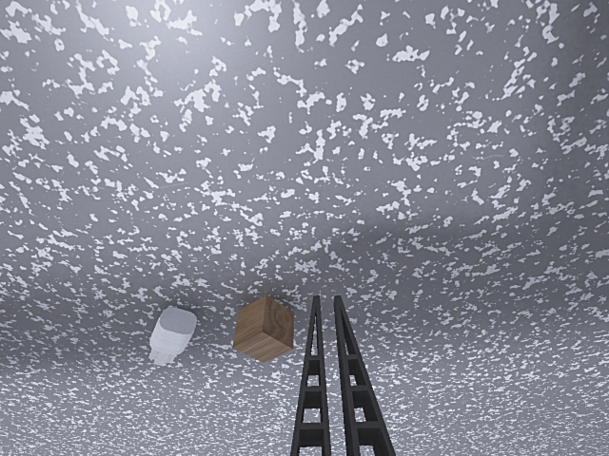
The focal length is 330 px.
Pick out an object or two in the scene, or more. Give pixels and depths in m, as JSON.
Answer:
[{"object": "plug", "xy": [171, 334], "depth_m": 0.146}, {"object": "block", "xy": [265, 330], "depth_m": 0.135}]

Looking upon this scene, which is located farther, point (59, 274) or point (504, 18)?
point (59, 274)

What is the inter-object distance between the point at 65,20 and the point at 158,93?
0.080ft

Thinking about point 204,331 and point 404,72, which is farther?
point 204,331

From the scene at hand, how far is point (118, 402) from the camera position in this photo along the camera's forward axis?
0.23m

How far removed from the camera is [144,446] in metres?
0.29

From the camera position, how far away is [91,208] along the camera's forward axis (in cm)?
11.6

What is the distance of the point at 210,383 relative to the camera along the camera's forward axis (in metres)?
0.21

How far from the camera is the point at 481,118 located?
0.308ft

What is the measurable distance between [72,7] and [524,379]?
0.881 feet

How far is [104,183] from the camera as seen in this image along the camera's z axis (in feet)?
0.36

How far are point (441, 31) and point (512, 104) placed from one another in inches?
1.19

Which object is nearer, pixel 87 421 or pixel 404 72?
pixel 404 72

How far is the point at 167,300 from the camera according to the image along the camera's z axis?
0.15m

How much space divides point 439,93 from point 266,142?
50mm

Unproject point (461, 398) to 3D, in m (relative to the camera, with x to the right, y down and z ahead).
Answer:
(0.105, 0.114, 0.220)

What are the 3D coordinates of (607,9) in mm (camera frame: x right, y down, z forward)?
(71, -51, 77)

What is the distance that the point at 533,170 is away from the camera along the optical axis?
0.345ft
